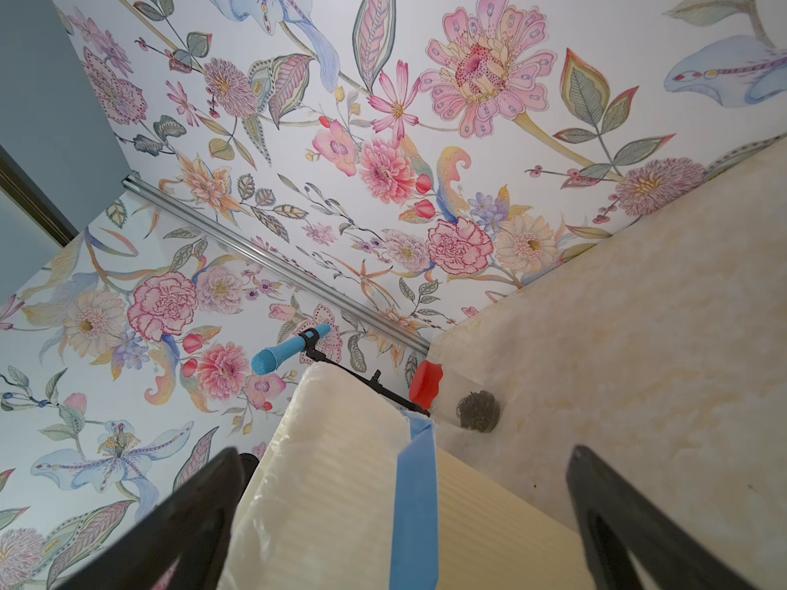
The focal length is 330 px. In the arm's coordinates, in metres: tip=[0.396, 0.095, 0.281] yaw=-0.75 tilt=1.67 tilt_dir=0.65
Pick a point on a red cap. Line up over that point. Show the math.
Red cap: at (423, 392)
Spot straight below the gripper: below the image
Gap right in the image ≈ -0.173 m
Gap up in the image ≈ 0.383 m
Image right, in the arm's axes = (cos(yaw), sin(yaw)) = (cos(-0.75), sin(-0.75)) = (0.732, -0.682)
Image up, in the arm's axes = (-sin(yaw), cos(yaw)) = (0.682, 0.732)
Move = gap right * image right + gap up * image up = -0.173 * (0.732, -0.682) + 0.383 * (0.682, 0.732) = (0.135, 0.398) m
Target = tip + move = (0.396, 0.095) + (0.135, 0.398) = (0.531, 0.493) m
Distance to move = sqrt(0.135^2 + 0.398^2) = 0.420 m
Lined up before the move (within 0.02 m)? 0.420 >= 0.02, so no
